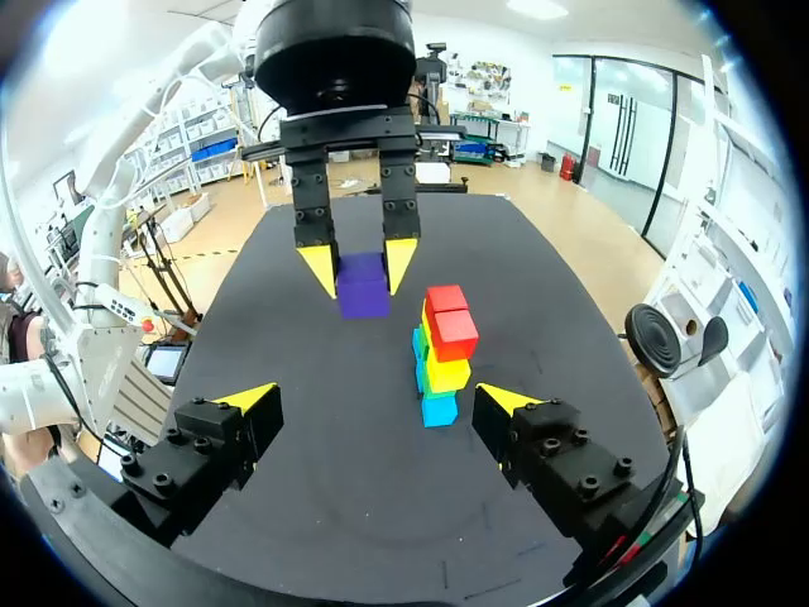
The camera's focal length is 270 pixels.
Input: Quick one: depth of the purple cube @ x=363, y=296? In centimeters, please. No need to be exact. Digits only.
Output: 17
Input: Would the purple cube @ x=363, y=296 go between two walls 2 cm apart? Write 1 for yes and 0 for no.
Output: 0
Input: What's the depth to the red cube @ x=453, y=328? In centimeters, please. No need to be exact. Digits only.
Output: 20
